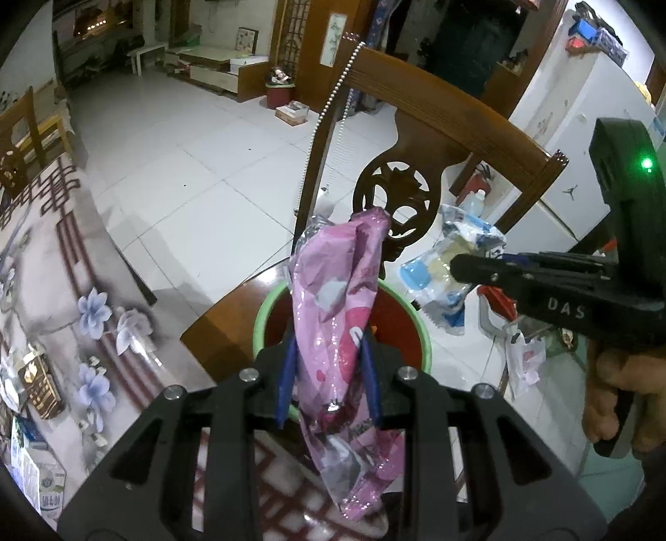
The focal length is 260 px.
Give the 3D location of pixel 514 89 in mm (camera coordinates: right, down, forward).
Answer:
(1568, -1470, 1386)

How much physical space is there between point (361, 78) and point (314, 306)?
403 millimetres

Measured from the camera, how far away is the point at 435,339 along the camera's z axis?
1.085m

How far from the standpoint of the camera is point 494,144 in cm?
30.4

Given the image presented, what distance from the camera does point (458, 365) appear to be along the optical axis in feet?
3.376

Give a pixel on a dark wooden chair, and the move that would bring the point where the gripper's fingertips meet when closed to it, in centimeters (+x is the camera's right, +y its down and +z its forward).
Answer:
(450, 125), offset (18.7, -24.7, 20.0)

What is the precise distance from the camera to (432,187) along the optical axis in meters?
0.406

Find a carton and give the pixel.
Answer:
(38, 470)

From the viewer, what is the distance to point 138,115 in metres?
1.635

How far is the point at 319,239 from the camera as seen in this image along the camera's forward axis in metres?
0.114

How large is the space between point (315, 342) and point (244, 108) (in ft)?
7.754

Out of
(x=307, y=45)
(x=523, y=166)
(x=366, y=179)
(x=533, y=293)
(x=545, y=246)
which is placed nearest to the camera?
(x=533, y=293)

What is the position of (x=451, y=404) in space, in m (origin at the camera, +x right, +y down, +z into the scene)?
(0.039, 0.046, 0.066)

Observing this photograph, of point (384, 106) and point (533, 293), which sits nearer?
point (533, 293)

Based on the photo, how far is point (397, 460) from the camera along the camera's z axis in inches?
3.77

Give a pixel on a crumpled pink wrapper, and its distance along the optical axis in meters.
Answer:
(337, 316), 0.106 meters

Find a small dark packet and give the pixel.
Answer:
[42,387]

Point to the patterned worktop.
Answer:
(63, 291)

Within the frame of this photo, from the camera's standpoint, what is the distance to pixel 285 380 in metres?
0.081

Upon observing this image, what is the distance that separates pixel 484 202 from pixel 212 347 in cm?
153.7

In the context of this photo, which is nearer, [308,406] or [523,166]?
[308,406]

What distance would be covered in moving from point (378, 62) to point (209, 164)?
1.400 meters
